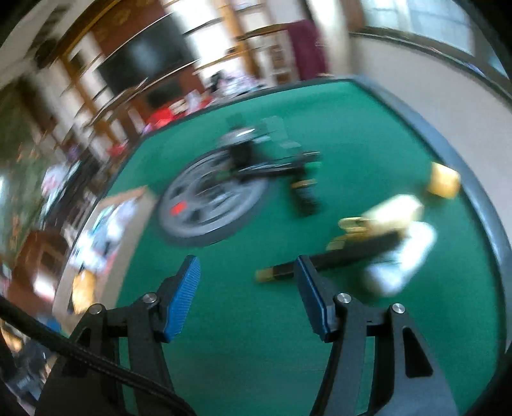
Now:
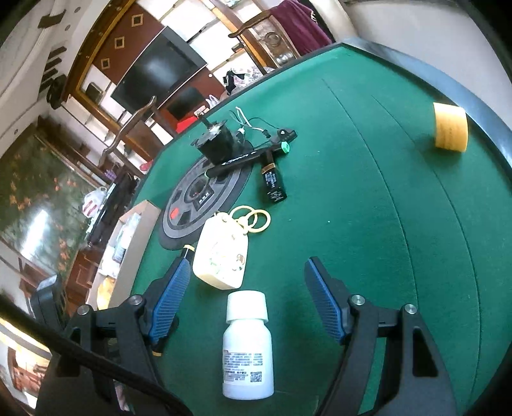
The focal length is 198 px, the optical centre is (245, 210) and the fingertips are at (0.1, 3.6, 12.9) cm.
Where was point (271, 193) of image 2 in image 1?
[306, 207]
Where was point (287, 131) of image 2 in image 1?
[314, 151]
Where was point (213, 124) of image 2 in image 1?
[240, 128]
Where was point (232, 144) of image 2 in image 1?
[251, 151]
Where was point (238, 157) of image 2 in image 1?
[263, 166]
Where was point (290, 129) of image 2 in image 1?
[312, 151]
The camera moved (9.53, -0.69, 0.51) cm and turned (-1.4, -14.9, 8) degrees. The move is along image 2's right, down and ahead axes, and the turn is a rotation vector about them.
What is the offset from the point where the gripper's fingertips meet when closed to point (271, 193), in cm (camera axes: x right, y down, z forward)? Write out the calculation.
Match in image 1: (306, 207)
Lens distortion: small
Without the rotation = (306, 207) rotated by (1.4, 14.9, -8) degrees = (367, 188)
Parallax in x = 367 - 271 = 96 px
Pixels from centre = 367 - 245 = 122 px
Depth = (focal length * move right - pixels from centre * move ahead) / parallax = (198 * 9.53 - 122 * 0.51) / 96 = (1886.94 - 62.22) / 96 = 1824.72 / 96 = 19.0 cm
Right of the camera = (x - centre x) * depth / focal length = (271 - 245) * 19.0 / 198 = 2.5 cm
Down from the camera = (y - centre y) * depth / focal length = (193 - 210) * 19.0 / 198 = -1.6 cm
From the fingertips = (right, down, depth) - fingertips = (2.5, -1.6, 19.0) - (0.1, 3.6, 12.9) = (2.4, -5.2, 6.1) cm
Is that point where the fingertips would close? no
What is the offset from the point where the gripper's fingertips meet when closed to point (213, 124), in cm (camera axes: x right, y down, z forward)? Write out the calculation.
Match in image 1: (240, 128)
Lens distortion: small
Without the rotation = (240, 128) rotated by (1.4, 14.9, -8) degrees = (280, 118)
Parallax in x = 280 - 213 = 67 px
Pixels from centre = 280 - 245 = 35 px
Depth = (focal length * move right - pixels from centre * move ahead) / parallax = (198 * 9.53 - 35 * 0.51) / 67 = (1886.94 - 17.85) / 67 = 1869.09 / 67 = 27.9 cm
Right of the camera ≈ -4.9 cm
Down from the camera ≈ -13.1 cm
From the fingertips = (right, down, depth) - fingertips = (-4.9, -13.1, 27.9) - (0.1, 3.6, 12.9) = (-5.0, -16.7, 15.0) cm
Is that point where the fingertips would close? no
